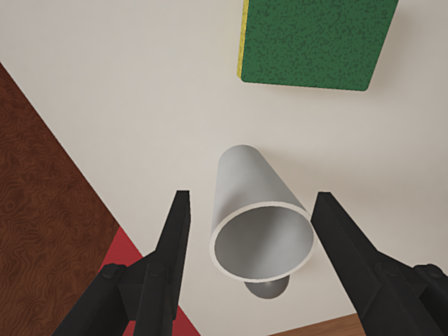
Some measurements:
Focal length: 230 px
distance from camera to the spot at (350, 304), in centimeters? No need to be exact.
approximately 37 cm
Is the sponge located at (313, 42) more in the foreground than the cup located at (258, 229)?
yes
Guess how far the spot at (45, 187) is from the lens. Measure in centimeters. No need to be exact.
approximately 61 cm
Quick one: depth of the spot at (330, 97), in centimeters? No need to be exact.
approximately 21 cm
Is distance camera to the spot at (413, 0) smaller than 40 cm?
yes
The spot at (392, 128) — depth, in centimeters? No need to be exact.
approximately 23 cm
